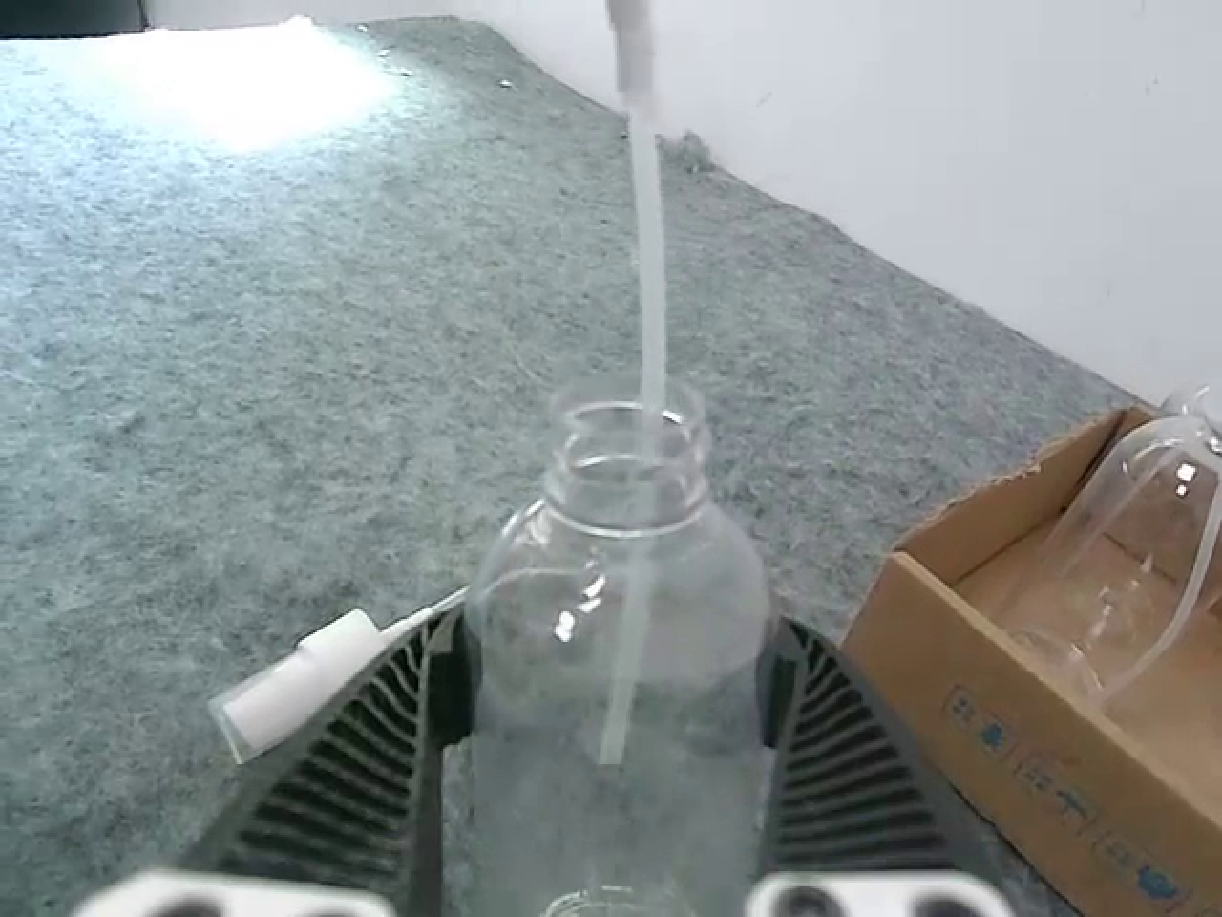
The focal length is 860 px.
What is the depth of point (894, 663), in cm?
24.2
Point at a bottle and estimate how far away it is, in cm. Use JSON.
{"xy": [646, 831], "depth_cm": 12.9}
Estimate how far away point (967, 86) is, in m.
0.451
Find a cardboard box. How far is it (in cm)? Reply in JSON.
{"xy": [1110, 803], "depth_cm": 20.3}
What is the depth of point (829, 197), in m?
0.526
